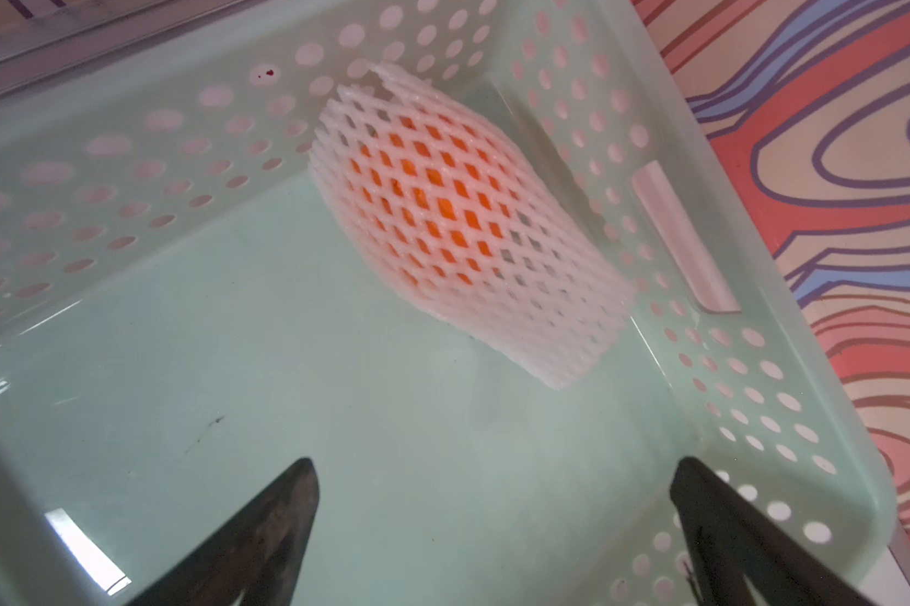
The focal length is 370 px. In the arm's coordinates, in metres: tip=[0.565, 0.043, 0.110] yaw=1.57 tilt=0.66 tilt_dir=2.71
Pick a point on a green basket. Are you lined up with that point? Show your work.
Green basket: at (138, 178)
Spot straight below the gripper: (439, 406)
Gap right in the picture ≈ -0.103 m
Gap up in the picture ≈ 0.080 m
Picture right, in the arm's axes = (cos(yaw), sin(yaw)) = (cos(1.57), sin(1.57)) = (0.001, 1.000)
Picture up, in the arm's axes = (-sin(yaw), cos(yaw)) = (-1.000, 0.001)
Move = gap right × picture right + gap up × picture up = -0.103 × (0.001, 1.000) + 0.080 × (-1.000, 0.001) = (-0.080, -0.103) m
Goal = tip + move = (0.565, 0.043) + (-0.080, -0.103) = (0.485, -0.060) m
Distance to move = √((-0.080)² + (-0.103)²) = 0.130 m
Lined up (within 0.02 m)? 0.130 ≥ 0.02, so no
